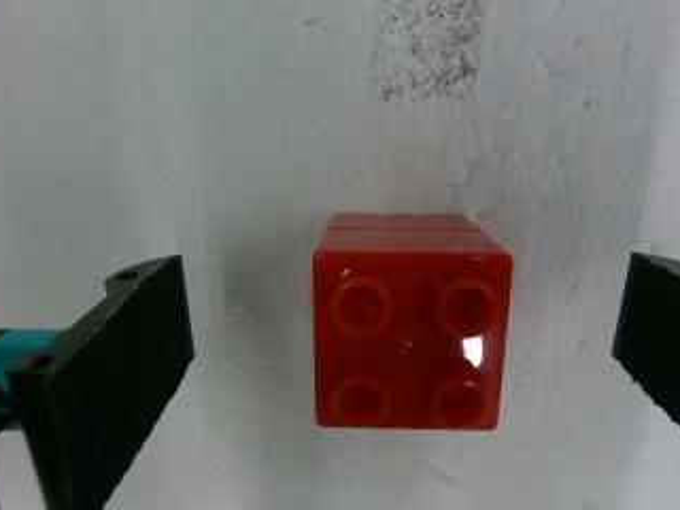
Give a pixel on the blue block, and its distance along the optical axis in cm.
I can't answer that: there isn't a blue block in the photo.

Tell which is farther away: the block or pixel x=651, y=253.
pixel x=651, y=253

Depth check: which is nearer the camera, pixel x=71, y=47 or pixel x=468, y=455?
pixel x=71, y=47

